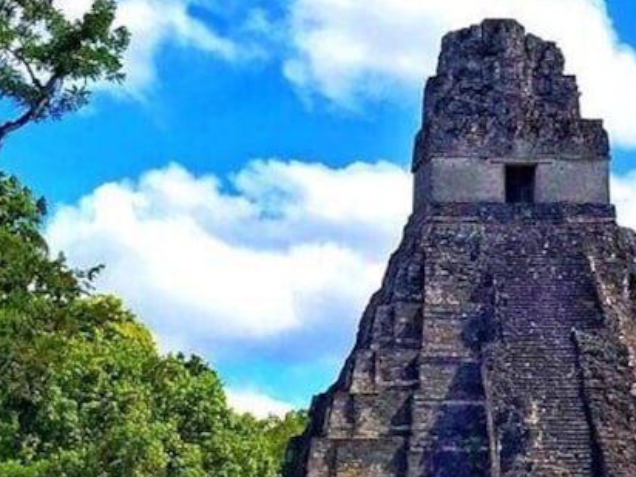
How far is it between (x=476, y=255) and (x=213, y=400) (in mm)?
7815

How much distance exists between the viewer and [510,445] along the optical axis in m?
19.3

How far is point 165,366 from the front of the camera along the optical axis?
2848 cm

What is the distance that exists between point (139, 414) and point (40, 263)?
3110 mm

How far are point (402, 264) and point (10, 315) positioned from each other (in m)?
6.01

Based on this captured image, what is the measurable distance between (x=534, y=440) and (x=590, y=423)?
3.31 feet

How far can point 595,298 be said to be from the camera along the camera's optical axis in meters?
21.6

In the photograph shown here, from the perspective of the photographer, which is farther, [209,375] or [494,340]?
[209,375]

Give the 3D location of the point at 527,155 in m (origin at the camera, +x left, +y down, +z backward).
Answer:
(-3.14, -1.25, -22.15)

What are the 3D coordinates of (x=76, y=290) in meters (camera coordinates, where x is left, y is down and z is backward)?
(4.14, 0.90, -24.76)

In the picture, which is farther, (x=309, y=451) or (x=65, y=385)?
(x=65, y=385)

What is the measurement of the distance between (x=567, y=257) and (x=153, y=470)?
7.91 m

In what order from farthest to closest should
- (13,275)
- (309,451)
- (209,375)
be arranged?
(209,375), (13,275), (309,451)

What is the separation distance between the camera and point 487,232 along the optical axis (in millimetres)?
21960

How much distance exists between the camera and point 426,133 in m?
22.2

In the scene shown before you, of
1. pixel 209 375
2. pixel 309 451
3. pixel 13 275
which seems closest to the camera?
pixel 309 451

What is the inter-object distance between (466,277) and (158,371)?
878 cm

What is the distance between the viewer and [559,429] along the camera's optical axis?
65.0ft

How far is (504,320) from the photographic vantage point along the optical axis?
21.0m

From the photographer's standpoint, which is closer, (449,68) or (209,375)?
(449,68)

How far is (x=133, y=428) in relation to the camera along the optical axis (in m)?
24.1

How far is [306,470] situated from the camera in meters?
19.5

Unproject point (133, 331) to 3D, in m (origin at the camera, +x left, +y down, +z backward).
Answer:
(4.64, 2.33, -36.39)
